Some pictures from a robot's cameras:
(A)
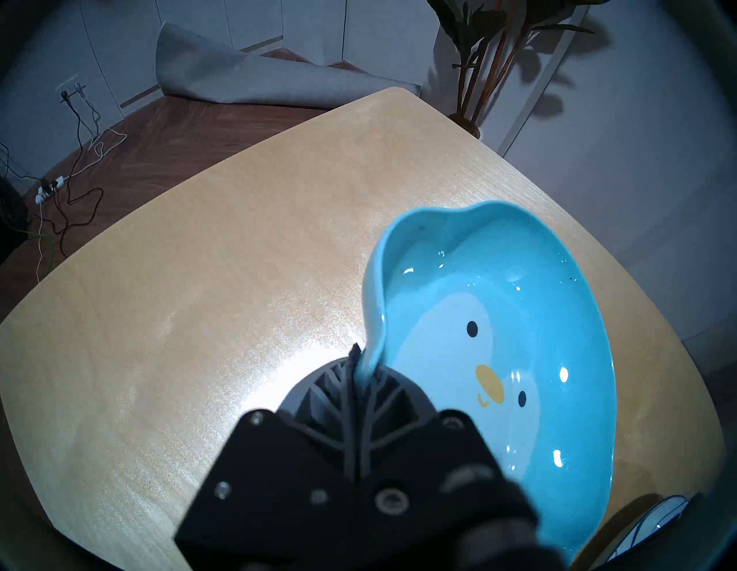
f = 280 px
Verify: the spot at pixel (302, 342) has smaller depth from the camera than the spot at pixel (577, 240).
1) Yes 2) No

1) Yes

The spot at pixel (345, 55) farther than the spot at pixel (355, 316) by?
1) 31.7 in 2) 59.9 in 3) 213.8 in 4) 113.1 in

2) 59.9 in

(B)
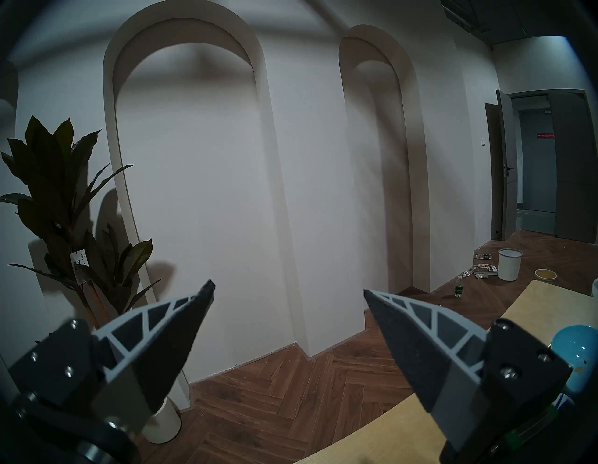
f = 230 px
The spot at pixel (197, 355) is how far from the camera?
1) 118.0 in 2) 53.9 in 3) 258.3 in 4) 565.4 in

2) 53.9 in

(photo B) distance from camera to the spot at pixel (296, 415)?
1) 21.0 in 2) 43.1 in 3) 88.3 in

2) 43.1 in

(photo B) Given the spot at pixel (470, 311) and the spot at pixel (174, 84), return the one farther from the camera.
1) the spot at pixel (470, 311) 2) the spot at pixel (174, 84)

1) the spot at pixel (470, 311)

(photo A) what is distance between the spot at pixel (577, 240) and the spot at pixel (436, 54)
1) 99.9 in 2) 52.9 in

2) 52.9 in

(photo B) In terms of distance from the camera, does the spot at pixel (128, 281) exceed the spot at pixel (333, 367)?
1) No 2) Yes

1) No

